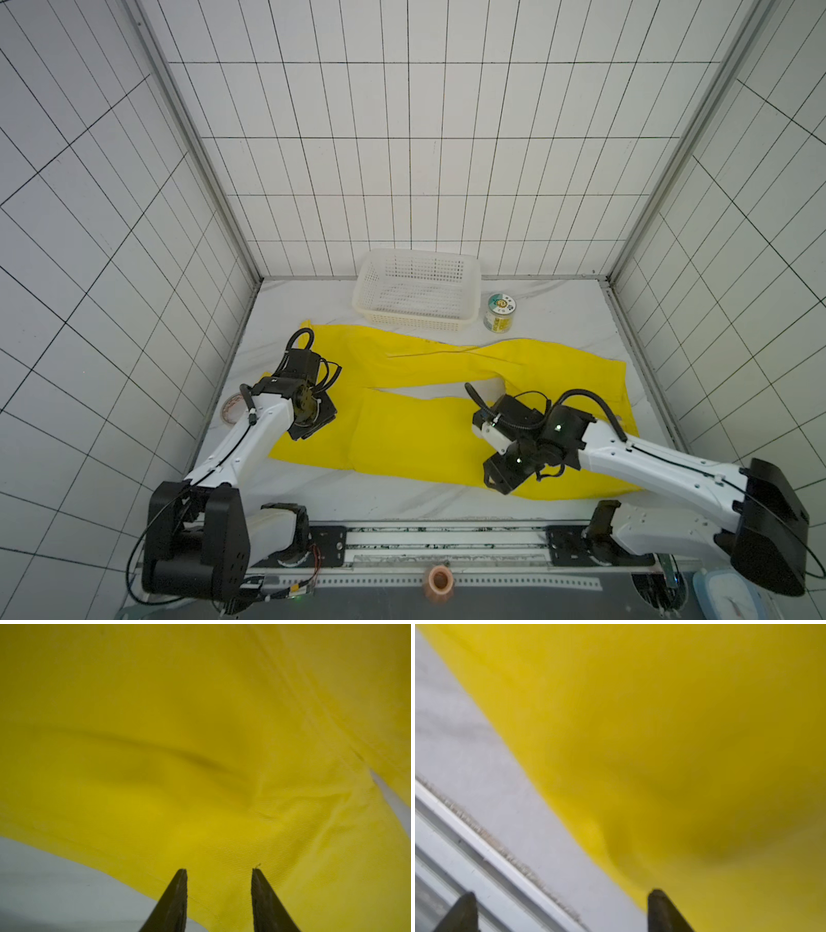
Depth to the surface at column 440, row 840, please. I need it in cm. Approximately 18.0 cm
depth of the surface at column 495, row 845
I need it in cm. Approximately 17.7 cm
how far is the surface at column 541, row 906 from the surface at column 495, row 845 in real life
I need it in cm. Approximately 4.5 cm
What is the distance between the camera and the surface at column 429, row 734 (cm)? Approximately 15.2 cm
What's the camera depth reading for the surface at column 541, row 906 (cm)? Approximately 19.1 cm
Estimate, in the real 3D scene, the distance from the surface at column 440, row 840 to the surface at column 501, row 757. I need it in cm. Approximately 7.2 cm
